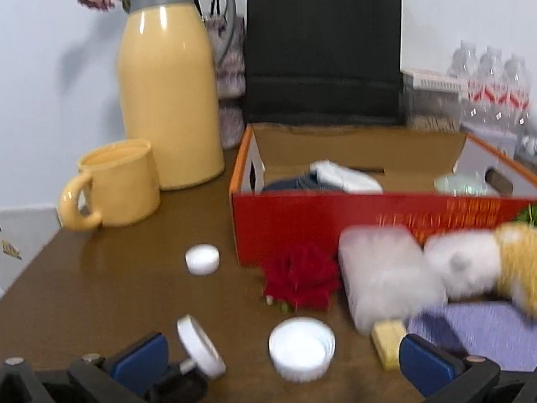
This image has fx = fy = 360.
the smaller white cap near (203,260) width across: 3.0 cm.
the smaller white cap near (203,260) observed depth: 30.4 cm.
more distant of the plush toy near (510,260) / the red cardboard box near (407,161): The red cardboard box.
